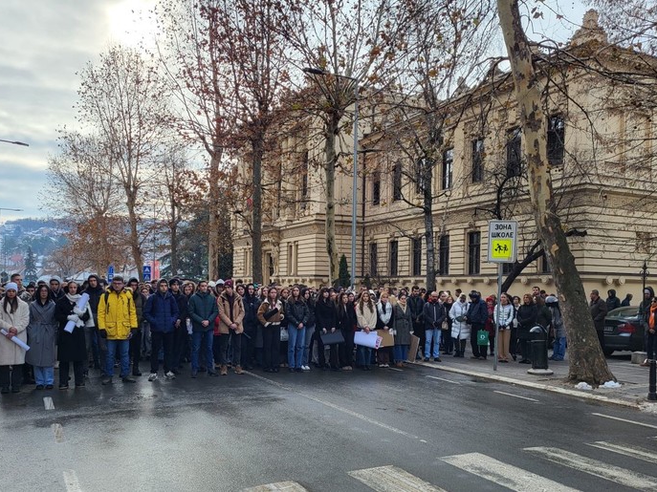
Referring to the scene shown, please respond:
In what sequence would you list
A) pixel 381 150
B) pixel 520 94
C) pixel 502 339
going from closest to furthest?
1. pixel 520 94
2. pixel 502 339
3. pixel 381 150

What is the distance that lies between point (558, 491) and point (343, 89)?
19484mm

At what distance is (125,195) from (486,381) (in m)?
34.0

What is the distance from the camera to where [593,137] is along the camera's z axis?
15.1 meters

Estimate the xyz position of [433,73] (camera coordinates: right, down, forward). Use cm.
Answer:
(244, -402, 1531)

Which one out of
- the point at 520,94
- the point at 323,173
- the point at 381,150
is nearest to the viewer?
the point at 520,94

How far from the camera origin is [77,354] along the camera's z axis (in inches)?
481

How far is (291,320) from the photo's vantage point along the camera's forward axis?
14828mm

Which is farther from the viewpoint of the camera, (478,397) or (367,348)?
(367,348)

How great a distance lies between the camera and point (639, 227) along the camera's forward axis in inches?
1168

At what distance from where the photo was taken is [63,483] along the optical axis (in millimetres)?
6171

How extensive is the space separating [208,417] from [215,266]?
32.6 metres

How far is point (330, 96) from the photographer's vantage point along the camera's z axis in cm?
2314

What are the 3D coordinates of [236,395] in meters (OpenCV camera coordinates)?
(-1.55, 2.53, 11.19)

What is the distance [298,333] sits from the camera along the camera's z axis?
593 inches

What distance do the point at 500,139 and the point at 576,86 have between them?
4165mm

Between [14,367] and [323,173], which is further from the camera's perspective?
[323,173]

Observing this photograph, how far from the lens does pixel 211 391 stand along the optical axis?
11.7 metres

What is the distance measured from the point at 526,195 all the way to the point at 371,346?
15.6 metres

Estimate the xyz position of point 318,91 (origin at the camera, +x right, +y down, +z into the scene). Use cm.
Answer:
(-36, -580, 2478)

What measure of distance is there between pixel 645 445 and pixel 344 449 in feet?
12.1

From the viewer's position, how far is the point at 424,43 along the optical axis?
51.8 feet

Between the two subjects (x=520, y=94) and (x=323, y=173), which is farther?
(x=323, y=173)
